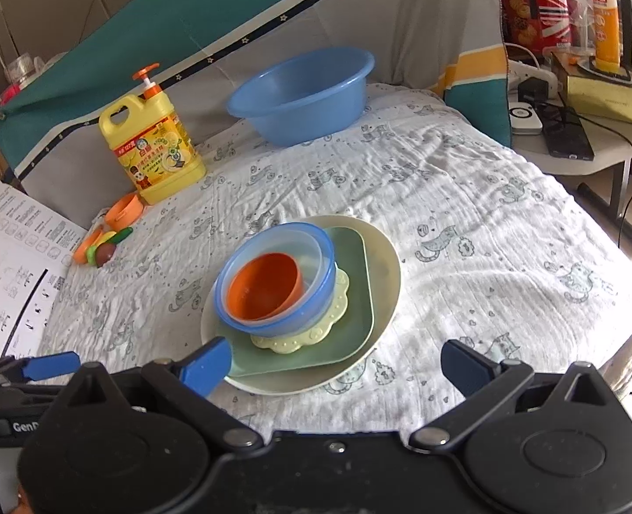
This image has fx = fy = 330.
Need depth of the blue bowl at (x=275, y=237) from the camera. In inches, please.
Its depth is about 11.2 in.
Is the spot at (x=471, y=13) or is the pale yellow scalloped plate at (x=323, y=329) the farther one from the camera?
Farther: the spot at (x=471, y=13)
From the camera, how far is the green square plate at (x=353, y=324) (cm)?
I'd estimate 23.9 cm.
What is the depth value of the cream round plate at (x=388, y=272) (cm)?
The camera is 25.5 cm from the cream round plate at (x=388, y=272).
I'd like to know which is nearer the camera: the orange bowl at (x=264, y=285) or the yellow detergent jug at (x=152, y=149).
The orange bowl, I think.
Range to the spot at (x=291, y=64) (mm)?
The spot at (x=291, y=64) sits about 599 mm away.
